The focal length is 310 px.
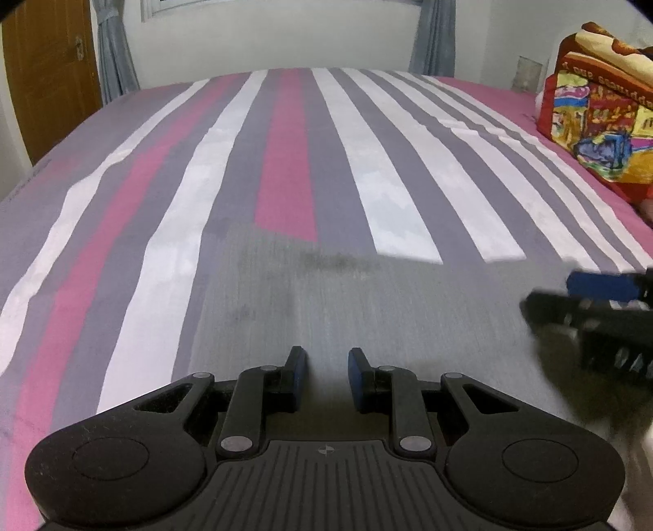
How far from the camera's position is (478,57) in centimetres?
141.7

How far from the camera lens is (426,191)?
1.036ft

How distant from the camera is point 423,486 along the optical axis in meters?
0.05

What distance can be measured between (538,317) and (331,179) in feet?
0.82

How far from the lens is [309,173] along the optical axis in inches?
13.02

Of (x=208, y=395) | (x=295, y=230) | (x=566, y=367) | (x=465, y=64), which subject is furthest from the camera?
(x=465, y=64)

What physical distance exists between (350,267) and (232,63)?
1778 mm

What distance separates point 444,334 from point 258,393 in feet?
0.42

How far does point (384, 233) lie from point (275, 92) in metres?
0.57

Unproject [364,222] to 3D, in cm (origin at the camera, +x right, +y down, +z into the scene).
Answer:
(3.4, -5.3, 27.1)

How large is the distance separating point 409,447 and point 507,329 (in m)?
0.15

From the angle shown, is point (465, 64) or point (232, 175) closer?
point (232, 175)

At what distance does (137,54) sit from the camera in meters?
1.13

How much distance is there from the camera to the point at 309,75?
788 millimetres

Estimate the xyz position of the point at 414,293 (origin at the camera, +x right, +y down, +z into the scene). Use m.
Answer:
(0.057, 0.008, 0.193)

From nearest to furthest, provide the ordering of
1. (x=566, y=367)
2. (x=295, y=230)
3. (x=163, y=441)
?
(x=163, y=441)
(x=566, y=367)
(x=295, y=230)

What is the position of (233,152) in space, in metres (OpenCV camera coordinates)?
(-0.127, -0.175, 0.373)

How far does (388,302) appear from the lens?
0.19 meters

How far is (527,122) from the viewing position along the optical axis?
0.62m

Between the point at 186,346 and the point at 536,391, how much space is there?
22.6cm

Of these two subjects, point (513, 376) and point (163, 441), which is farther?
point (513, 376)

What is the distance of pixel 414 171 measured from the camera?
1.136ft

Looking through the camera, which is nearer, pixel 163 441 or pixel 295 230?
pixel 163 441
